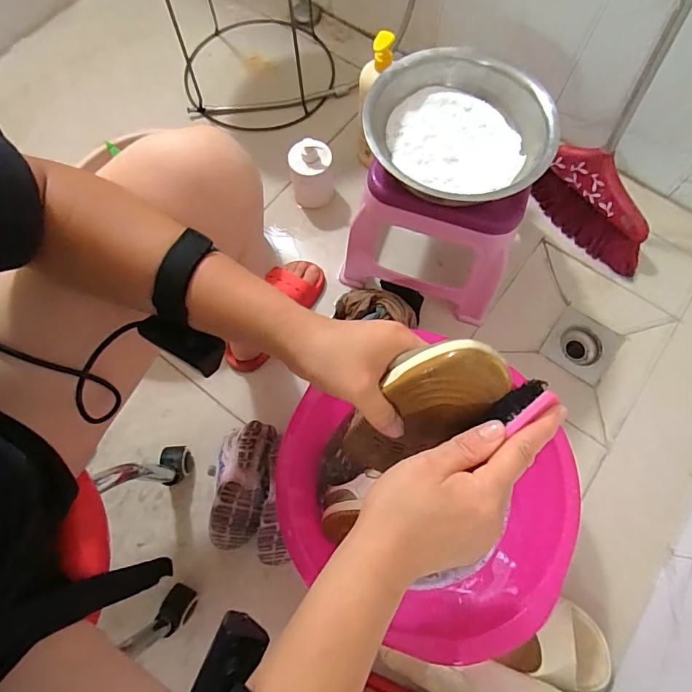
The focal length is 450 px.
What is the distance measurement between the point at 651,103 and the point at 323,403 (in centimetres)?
80.0

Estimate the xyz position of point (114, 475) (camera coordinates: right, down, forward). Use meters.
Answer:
(-0.293, 0.164, 0.577)

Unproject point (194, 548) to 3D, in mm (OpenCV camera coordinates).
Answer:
(-247, 331, 742)

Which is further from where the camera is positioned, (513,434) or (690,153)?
(690,153)

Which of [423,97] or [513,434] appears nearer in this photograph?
[513,434]

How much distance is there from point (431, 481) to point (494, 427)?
0.06m

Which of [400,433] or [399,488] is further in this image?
[400,433]

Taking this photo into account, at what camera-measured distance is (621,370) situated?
82.2 centimetres

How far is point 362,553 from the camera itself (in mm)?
272

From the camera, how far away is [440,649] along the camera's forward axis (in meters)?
0.53

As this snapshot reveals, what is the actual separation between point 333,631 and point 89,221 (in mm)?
310

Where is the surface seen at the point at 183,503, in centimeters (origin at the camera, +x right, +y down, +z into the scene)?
(-26.9, 26.3, 75.6)

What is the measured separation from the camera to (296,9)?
108.7 centimetres

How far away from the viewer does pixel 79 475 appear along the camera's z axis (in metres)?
0.48

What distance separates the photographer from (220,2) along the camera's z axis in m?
1.09

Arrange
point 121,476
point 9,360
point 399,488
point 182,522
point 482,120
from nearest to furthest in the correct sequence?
point 399,488
point 9,360
point 121,476
point 482,120
point 182,522

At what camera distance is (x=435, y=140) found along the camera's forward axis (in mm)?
655

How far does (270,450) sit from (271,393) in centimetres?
18.5

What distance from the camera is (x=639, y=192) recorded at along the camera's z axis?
0.93 metres

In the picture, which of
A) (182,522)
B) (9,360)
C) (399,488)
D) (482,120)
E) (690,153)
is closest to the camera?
(399,488)

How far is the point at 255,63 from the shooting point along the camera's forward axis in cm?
105.5

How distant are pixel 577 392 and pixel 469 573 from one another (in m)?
0.38

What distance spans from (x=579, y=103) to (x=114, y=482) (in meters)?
1.07
